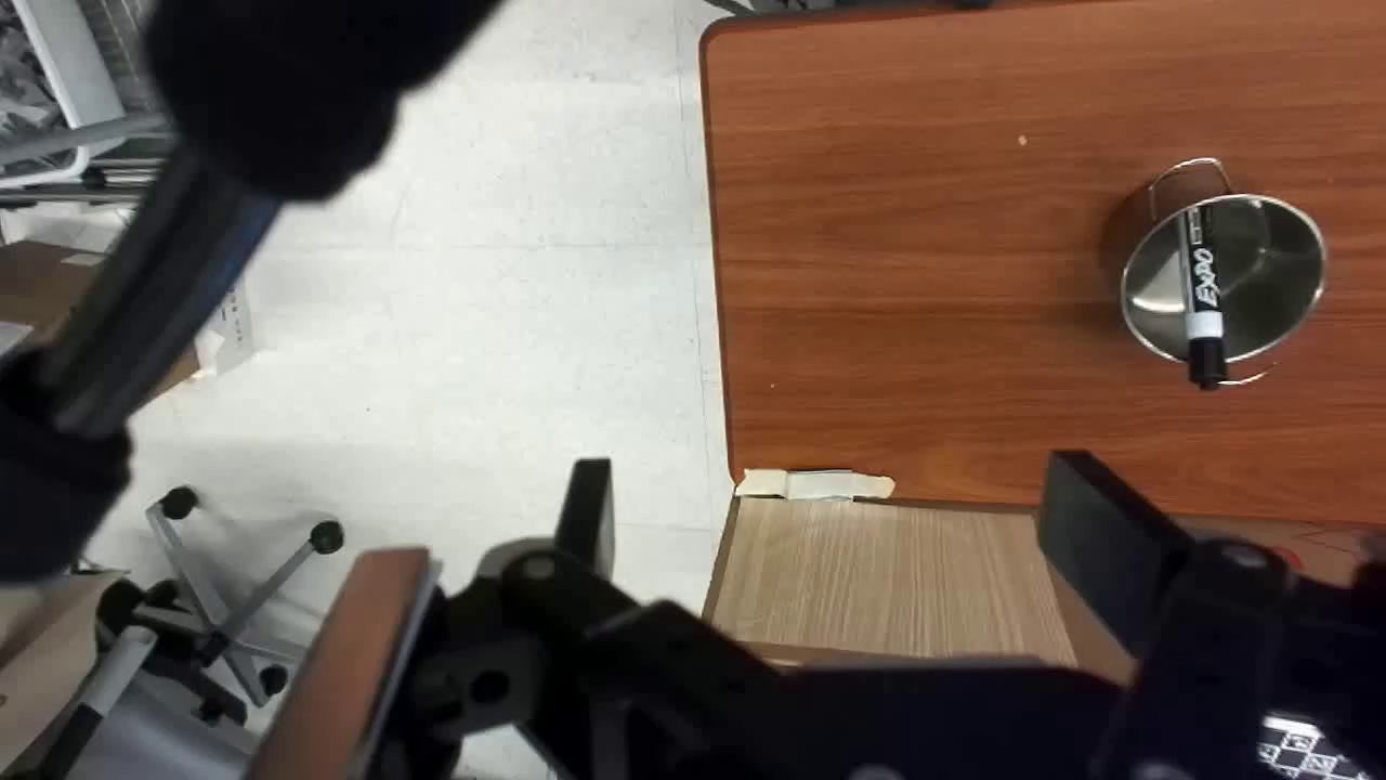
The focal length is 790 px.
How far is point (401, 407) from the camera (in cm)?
171.7
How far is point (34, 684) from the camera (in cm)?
149.4
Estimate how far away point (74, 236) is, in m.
1.530
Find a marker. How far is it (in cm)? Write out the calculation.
Location: (1195, 242)
Opposite edges: (1193, 208), (1209, 389)
Apparent size = √((1209 − 1193)² + (389 − 208)²) = 182 px
Real size ≈ 10.5 cm
Distance from the camera = focal length × real size / apparent size = 790 × 10.5 / 182 = 45.6 cm
